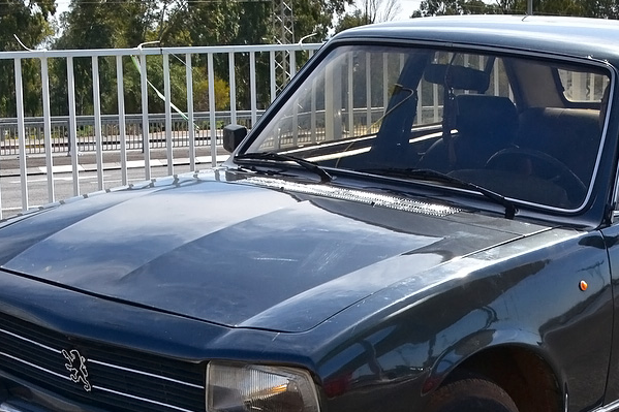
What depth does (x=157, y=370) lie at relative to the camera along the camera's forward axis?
3.79m

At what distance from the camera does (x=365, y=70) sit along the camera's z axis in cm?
555

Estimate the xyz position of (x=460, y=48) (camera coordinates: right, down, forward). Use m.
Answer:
(0.64, -0.67, 5.25)

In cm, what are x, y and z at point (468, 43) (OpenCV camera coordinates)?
(67, -69, 525)

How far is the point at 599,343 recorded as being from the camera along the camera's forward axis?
4.49m

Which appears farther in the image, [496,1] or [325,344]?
[496,1]

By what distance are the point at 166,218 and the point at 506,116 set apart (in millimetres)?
1411

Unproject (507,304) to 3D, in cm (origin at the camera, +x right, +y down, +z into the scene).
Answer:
(66, 32, 408)

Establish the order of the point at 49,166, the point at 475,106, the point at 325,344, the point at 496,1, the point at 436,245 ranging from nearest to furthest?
1. the point at 325,344
2. the point at 436,245
3. the point at 475,106
4. the point at 49,166
5. the point at 496,1

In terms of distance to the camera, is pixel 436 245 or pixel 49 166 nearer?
pixel 436 245

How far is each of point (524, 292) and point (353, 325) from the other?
0.80 metres

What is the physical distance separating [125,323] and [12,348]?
2.08 feet

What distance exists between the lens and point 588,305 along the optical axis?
440 centimetres

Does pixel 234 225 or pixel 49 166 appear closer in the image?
pixel 234 225

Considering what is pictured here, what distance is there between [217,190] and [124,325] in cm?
129

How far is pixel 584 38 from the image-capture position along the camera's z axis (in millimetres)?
5238

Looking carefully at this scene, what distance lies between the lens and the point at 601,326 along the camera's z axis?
14.7 ft

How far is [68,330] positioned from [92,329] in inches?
3.7

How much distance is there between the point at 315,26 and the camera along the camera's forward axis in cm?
7862

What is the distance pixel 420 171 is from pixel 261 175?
2.51ft

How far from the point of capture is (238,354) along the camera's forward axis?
11.8 ft

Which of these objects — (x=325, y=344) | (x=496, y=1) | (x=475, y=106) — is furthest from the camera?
(x=496, y=1)

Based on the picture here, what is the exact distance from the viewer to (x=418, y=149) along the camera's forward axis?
5.05 meters
